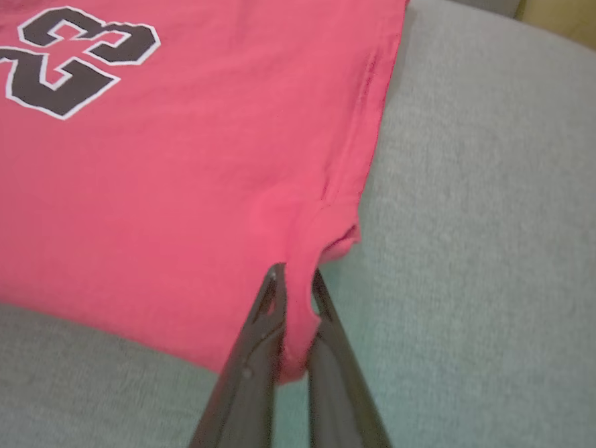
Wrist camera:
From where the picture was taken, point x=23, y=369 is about 13.7 centimetres away.
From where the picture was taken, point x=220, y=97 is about 17.5 centimetres away.
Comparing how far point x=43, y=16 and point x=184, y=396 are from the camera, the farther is point x=43, y=16.
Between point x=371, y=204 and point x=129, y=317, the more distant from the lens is point x=371, y=204.
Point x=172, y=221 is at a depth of 13.9 centimetres.
